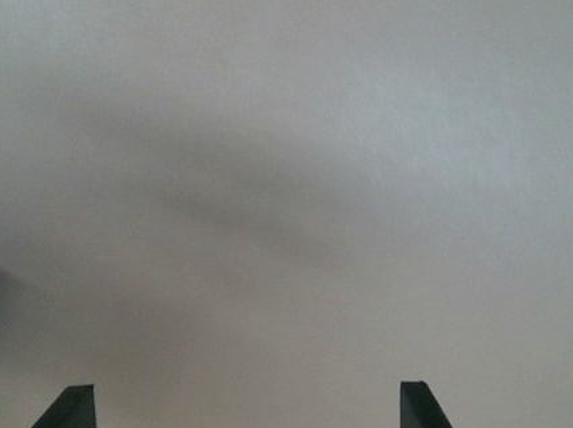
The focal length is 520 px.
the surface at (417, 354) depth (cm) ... 49.2
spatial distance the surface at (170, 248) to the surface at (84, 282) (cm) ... 9.9
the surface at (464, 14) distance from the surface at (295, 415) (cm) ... 40.8
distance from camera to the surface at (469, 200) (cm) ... 46.6
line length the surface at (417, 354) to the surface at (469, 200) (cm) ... 15.3
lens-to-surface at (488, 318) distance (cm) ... 47.9
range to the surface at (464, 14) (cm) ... 44.2
